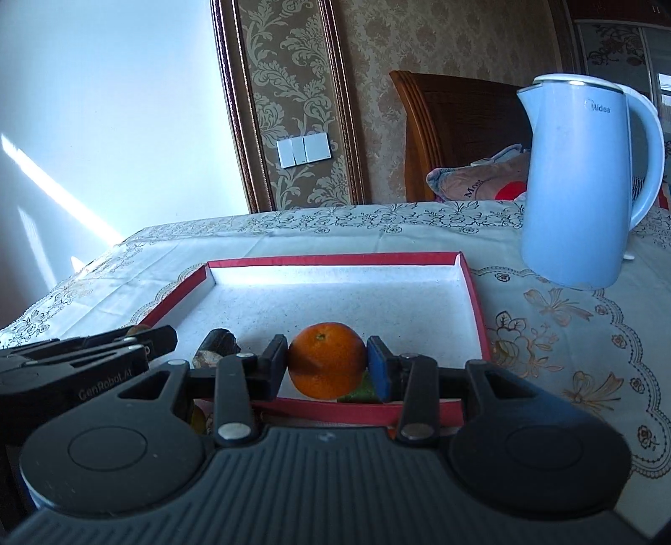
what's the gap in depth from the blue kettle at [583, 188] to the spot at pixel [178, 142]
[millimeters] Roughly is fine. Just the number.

588

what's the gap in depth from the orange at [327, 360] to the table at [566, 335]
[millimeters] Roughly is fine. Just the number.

84

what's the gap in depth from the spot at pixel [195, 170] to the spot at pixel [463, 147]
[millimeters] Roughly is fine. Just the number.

280

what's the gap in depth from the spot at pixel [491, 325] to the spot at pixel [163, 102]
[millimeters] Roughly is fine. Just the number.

505

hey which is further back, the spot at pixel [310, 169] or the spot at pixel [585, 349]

spot at pixel [310, 169]

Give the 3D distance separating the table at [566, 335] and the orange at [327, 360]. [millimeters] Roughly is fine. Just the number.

230

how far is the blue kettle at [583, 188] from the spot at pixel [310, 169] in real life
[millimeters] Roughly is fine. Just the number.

853

